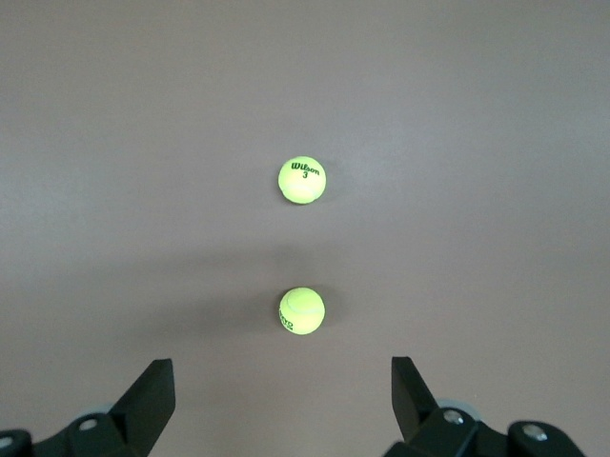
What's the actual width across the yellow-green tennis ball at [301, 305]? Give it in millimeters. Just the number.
64
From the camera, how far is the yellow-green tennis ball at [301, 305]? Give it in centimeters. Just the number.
51.8
